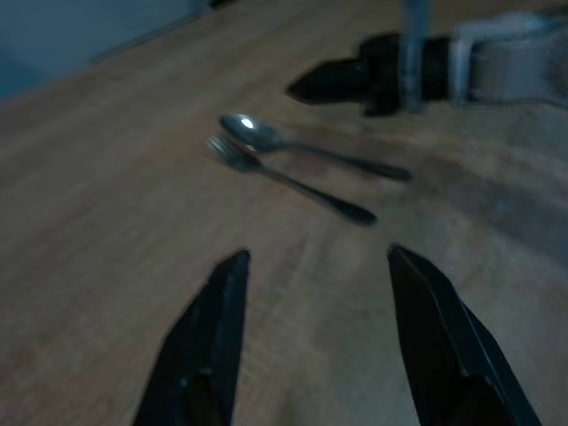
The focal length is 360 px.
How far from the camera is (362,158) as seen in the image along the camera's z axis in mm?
334

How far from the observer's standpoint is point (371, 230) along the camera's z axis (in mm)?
276

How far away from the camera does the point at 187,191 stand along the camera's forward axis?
30.7 centimetres

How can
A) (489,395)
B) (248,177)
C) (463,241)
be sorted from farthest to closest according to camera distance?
(248,177), (463,241), (489,395)

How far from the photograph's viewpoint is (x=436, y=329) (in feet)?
0.25

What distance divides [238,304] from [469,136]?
1.120ft

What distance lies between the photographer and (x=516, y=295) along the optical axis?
23.5 cm

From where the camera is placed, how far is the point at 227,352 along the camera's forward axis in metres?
0.08

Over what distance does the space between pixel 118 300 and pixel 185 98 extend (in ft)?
0.83

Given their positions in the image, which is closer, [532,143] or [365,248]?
[365,248]

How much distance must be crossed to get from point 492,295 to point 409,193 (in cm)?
10.4

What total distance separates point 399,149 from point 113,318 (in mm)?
279

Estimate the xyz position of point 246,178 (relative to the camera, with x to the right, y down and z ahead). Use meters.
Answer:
(-0.036, -0.029, 0.317)

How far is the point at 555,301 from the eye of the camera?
231mm

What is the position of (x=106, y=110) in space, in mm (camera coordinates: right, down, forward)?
(-200, -112, 394)

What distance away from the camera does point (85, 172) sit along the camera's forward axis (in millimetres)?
325

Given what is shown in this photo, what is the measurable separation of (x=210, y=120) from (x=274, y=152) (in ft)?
0.29

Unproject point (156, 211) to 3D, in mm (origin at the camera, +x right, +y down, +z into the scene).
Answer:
(-106, 0, 291)

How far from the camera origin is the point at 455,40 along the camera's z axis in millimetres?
237

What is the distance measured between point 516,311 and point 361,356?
0.350 ft

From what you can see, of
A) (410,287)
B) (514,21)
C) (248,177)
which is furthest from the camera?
(248,177)

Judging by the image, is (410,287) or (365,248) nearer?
(410,287)

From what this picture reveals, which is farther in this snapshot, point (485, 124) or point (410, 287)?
point (485, 124)
